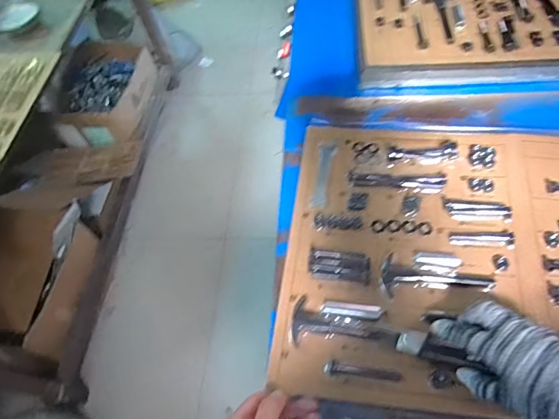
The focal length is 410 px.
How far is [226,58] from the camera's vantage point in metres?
2.647

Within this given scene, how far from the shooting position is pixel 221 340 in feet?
5.087

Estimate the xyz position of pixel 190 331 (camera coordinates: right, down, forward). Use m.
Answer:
(-0.332, 0.458, 1.584)

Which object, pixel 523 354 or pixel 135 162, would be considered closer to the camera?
pixel 523 354

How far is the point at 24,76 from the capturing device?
130.7 centimetres

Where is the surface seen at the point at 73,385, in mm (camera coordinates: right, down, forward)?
(-694, 598, 1466)

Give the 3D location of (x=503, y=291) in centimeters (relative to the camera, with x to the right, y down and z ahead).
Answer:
(27.4, 10.0, 48.4)

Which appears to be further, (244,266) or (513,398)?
(244,266)

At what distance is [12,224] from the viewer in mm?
1498

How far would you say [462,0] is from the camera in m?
0.789

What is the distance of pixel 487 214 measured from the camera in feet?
1.771

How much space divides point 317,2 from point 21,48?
105.0cm

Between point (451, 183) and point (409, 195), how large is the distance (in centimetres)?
6.4

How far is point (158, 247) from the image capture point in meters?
1.797

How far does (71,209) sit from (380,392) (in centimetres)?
142.4

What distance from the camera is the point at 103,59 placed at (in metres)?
2.304

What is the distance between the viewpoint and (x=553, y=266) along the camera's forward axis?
1.582ft

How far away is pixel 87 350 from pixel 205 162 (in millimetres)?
955

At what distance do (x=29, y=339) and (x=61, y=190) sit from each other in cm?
72.2

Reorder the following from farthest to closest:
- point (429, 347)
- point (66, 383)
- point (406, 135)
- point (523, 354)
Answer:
point (66, 383), point (406, 135), point (429, 347), point (523, 354)

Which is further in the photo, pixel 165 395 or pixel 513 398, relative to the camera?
pixel 165 395

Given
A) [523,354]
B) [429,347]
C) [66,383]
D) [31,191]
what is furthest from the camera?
[31,191]

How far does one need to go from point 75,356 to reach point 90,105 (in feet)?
4.155
